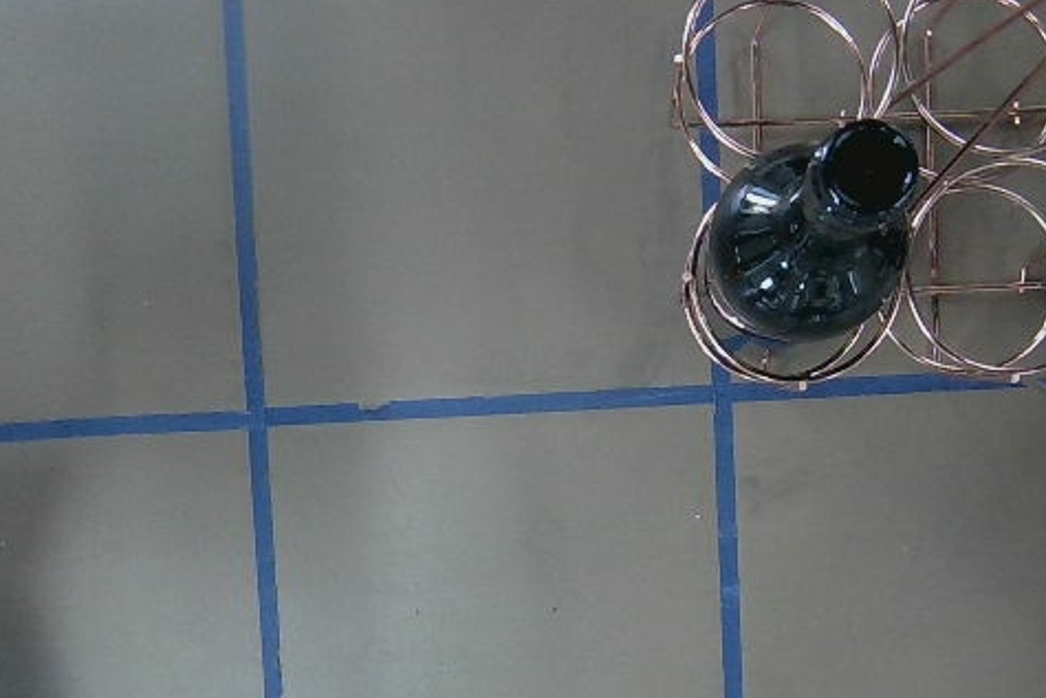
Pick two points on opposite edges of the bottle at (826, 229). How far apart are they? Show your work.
True size ≈ 6.9 cm
Edges: (714, 214), (905, 241)
Apparent size = √((905 − 714)² + (241 − 214)²) = 193 px
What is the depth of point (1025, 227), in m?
0.516
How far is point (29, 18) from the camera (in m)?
0.524
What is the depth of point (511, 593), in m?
0.535
